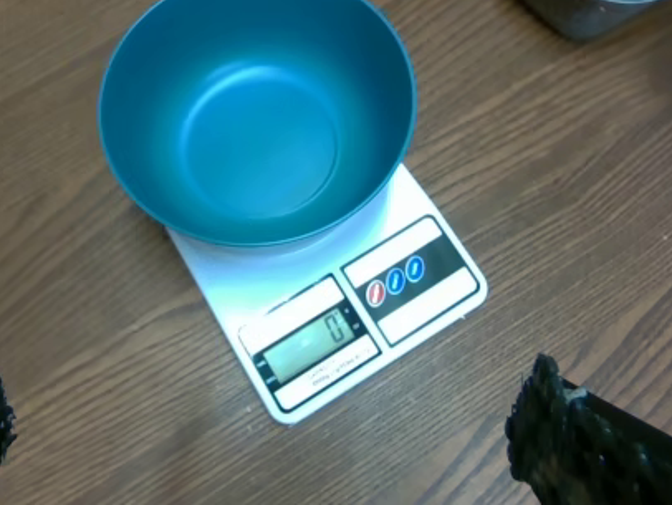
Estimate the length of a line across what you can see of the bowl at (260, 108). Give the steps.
Physical size ≈ 16.5 cm
Edges: (98, 106), (414, 106)
Size in pixels = 414 - 98 = 316 px
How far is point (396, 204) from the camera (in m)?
0.340
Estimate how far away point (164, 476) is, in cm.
31.2
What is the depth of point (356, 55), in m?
0.319
